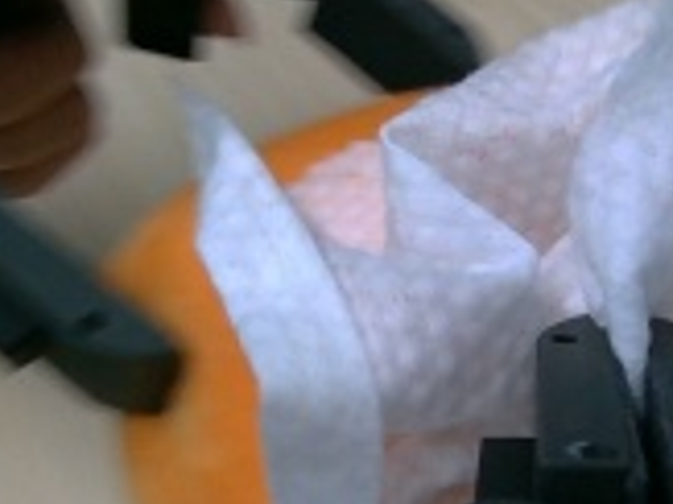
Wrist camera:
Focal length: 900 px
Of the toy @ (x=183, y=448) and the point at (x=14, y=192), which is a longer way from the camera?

the point at (x=14, y=192)

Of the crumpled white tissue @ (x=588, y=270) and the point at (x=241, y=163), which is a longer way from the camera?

the point at (x=241, y=163)

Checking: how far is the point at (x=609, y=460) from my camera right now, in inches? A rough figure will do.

3 inches

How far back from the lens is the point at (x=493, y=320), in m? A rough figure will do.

0.11 meters

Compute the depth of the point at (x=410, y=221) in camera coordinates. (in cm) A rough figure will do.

12 centimeters

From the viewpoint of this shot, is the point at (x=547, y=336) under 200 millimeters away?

yes

